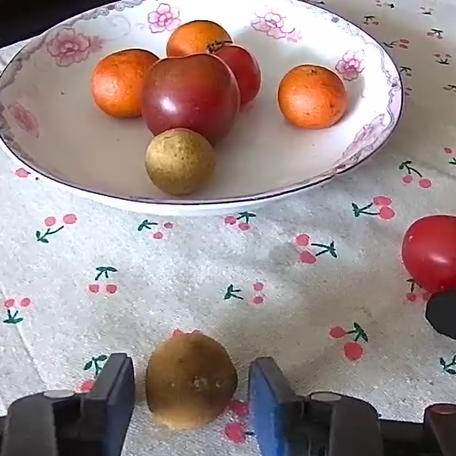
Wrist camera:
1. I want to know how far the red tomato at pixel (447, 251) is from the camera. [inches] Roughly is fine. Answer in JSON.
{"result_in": 7}
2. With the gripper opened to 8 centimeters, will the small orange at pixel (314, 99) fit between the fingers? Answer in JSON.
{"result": true}
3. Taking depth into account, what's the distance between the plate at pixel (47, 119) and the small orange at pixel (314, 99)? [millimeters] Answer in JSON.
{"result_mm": 120}
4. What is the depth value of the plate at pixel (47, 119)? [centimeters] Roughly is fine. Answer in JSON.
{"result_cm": 25}
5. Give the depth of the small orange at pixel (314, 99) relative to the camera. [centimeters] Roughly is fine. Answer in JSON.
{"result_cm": 23}
